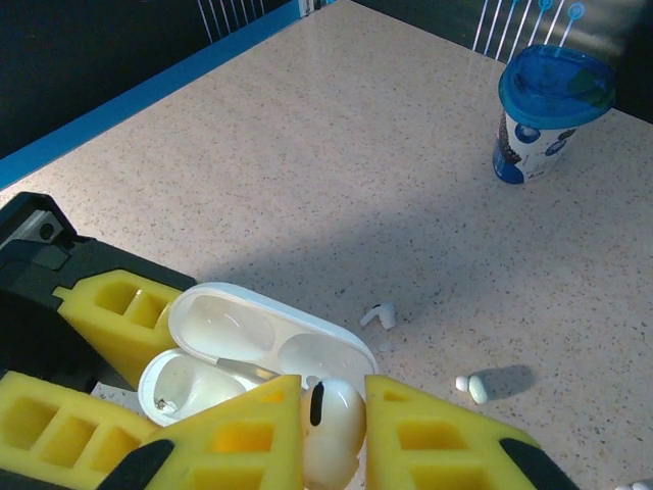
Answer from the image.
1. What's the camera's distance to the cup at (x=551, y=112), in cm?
34.2
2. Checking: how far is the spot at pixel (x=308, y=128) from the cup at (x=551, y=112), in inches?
10.7
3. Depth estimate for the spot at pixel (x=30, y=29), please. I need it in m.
0.472
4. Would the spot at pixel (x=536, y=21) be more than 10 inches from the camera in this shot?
yes
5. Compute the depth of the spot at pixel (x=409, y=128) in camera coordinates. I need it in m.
0.487
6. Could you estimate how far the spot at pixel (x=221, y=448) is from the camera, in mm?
71
